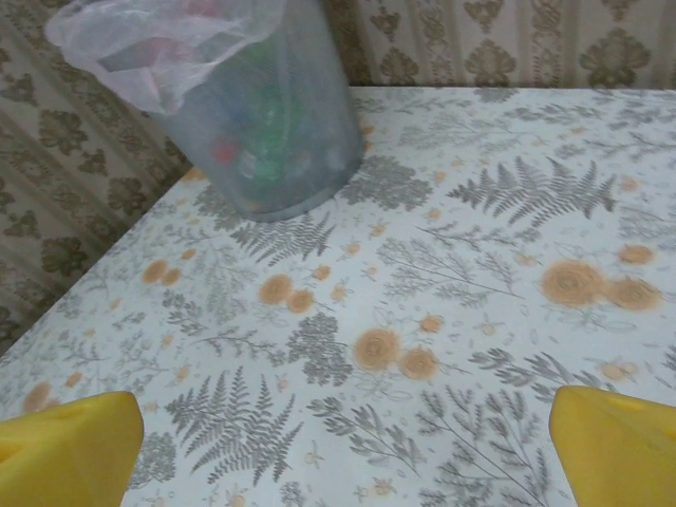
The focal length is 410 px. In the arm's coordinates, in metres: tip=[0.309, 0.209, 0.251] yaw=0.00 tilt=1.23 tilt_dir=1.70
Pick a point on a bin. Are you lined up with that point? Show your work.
Bin: at (269, 127)
Where the gripper would land if lowered straight down: below the picture
Offset right in the picture ≈ -0.111 m
Offset up in the picture ≈ 0.356 m
Picture right, in the arm's axes = (cos(yaw), sin(yaw)) = (cos(0.00), sin(0.00)) = (1.000, 0.000)
Picture up, in the arm's axes = (-sin(yaw), cos(yaw)) = (0.000, 1.000)
Move = offset right × picture right + offset up × picture up = -0.111 × (1.000, 0.000) + 0.356 × (0.000, 1.000) = (-0.111, 0.356) m
New position = tip + move = (0.309, 0.209) + (-0.111, 0.356) = (0.198, 0.565) m
Length of the move = √((-0.111)² + 0.356²) = 0.373 m
Lined up (within 0.02 m)? 0.373 ≥ 0.02, so no
